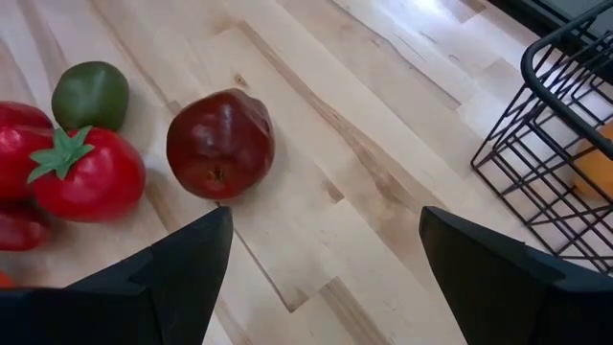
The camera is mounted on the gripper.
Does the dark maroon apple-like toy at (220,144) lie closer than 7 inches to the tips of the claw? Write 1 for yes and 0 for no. 1
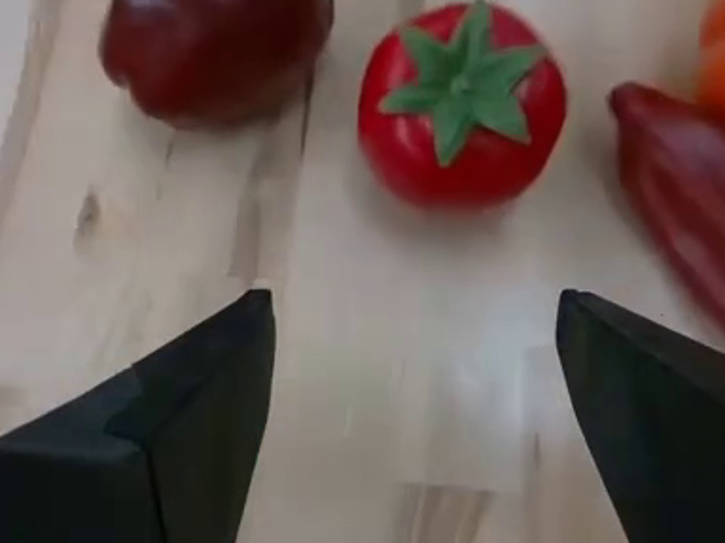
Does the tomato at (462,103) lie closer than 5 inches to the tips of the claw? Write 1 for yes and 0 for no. 1
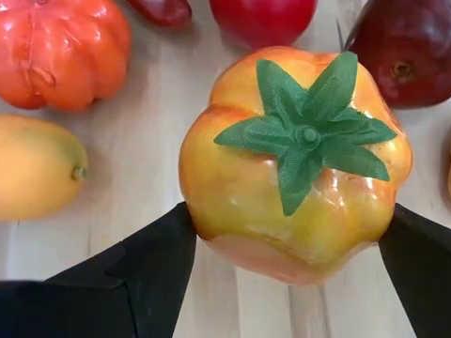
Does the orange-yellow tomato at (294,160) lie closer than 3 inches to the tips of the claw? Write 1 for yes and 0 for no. 1
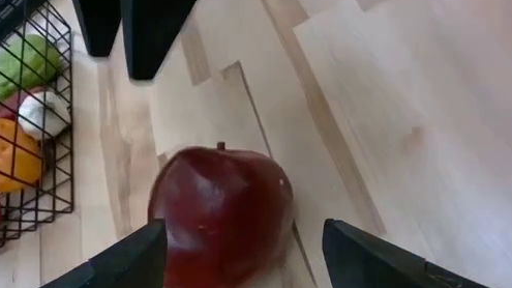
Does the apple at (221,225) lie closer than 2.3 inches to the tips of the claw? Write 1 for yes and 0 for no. 1
